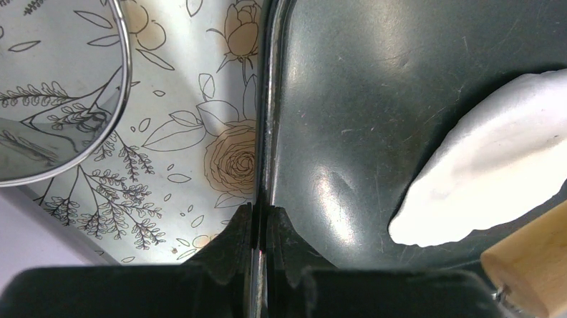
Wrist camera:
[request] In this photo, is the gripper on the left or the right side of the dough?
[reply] Left
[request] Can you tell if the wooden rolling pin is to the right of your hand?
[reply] Yes
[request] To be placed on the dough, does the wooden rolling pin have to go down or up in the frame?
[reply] Up
